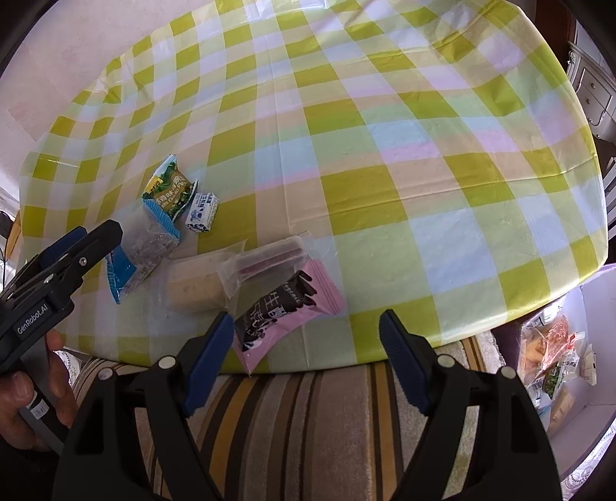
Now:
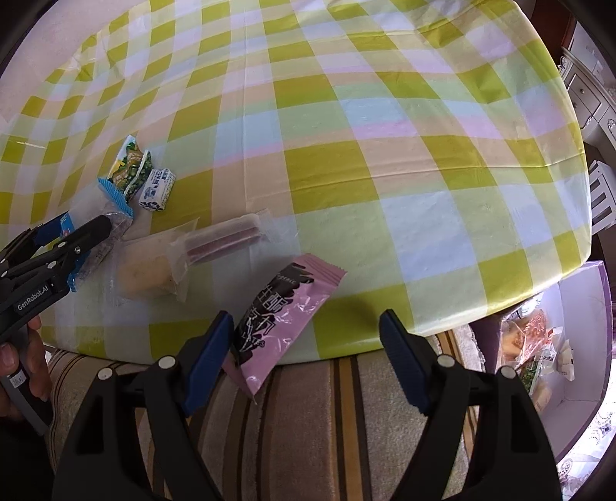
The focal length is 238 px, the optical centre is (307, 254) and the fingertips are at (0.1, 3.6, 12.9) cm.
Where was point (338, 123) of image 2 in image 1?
[367, 148]
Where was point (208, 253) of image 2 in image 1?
[258, 271]
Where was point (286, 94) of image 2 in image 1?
[317, 121]
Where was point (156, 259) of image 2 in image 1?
[206, 276]
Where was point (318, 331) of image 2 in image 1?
[356, 339]
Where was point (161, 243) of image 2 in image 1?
[211, 262]
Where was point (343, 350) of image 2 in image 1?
[378, 354]
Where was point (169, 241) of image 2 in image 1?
[220, 261]
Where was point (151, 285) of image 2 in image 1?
[202, 300]
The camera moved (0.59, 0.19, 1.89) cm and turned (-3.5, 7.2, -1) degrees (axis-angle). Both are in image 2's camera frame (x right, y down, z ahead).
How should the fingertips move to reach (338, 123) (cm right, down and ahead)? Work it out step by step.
Match in image 1: (367, 148)
Lens distortion: too large to triangulate
Estimated depth ≈ 17.2 cm
Right of the camera ≈ 2.5 cm
Down from the camera ≈ -10.6 cm
Offset = (right, down, depth) - fingertips = (2.5, -10.6, 17.2) - (0.1, 3.6, 12.9) = (2.4, -14.2, 4.3) cm
If I closed now, would that point be between the fingertips? no
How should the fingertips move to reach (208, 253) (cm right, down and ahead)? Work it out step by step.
Match in image 1: (258, 271)
Lens distortion: too large to triangulate
Estimated depth ≈ 12.4 cm
Right of the camera ≈ -5.5 cm
Down from the camera ≈ -0.1 cm
Offset = (right, down, depth) - fingertips = (-5.5, -0.1, 12.4) - (0.1, 3.6, 12.9) = (-5.6, -3.7, -0.5) cm
If I closed now, would that point be between the fingertips? no
